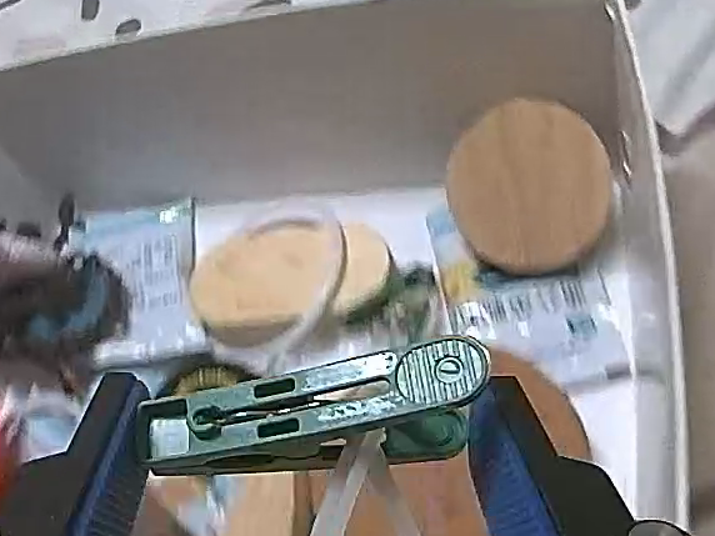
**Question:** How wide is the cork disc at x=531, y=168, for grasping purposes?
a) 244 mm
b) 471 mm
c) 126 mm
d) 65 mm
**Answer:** d)

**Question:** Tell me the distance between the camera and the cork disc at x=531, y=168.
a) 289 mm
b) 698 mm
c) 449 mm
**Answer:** a)

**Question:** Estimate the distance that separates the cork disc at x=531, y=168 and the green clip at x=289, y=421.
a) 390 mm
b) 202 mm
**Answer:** b)

